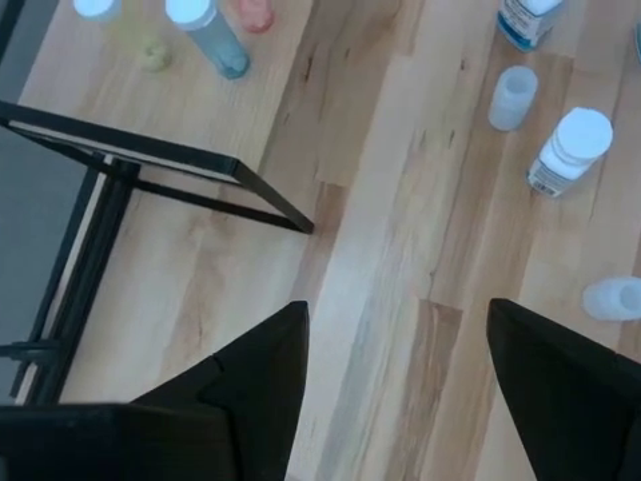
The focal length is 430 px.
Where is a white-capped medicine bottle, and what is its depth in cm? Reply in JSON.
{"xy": [577, 144], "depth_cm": 31.8}
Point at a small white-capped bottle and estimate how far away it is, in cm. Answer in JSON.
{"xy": [516, 88], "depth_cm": 35.7}
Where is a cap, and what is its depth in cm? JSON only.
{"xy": [198, 19], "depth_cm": 23.8}
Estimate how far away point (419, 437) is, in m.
0.380
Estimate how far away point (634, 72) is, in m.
0.405
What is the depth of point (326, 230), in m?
0.422
